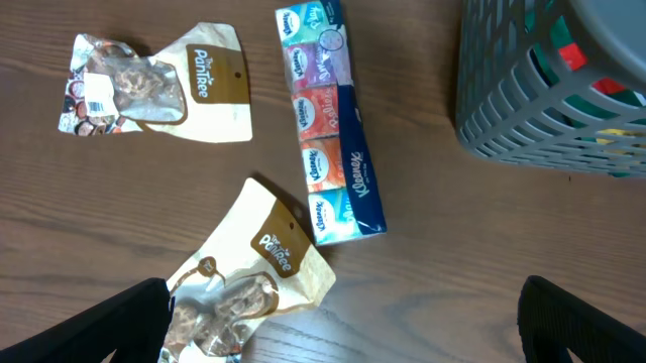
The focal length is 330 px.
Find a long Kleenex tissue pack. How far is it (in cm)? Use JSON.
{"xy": [346, 212], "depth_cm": 32.3}
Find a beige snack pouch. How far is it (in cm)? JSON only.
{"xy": [256, 276], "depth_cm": 34.3}
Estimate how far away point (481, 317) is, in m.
0.359
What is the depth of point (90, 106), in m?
0.384
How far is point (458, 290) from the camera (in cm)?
36.5
